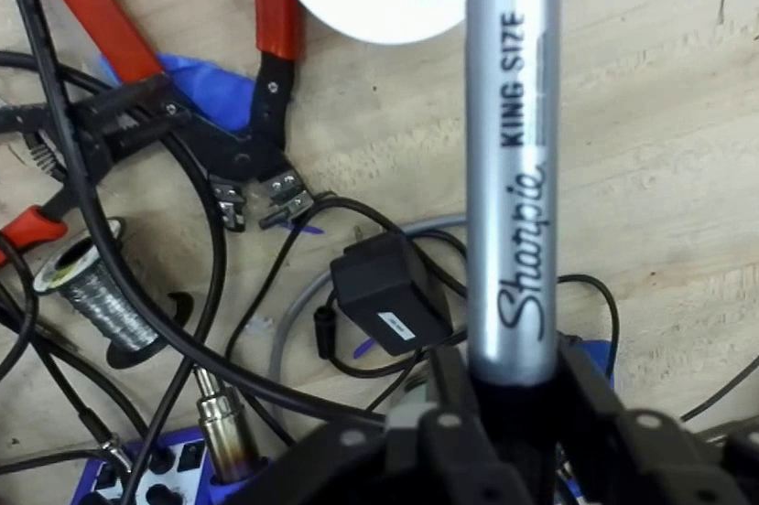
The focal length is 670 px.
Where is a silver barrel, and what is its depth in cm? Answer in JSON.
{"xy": [509, 348], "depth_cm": 15.0}
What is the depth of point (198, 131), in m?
0.300
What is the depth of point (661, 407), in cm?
44.2
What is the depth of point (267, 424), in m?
0.422
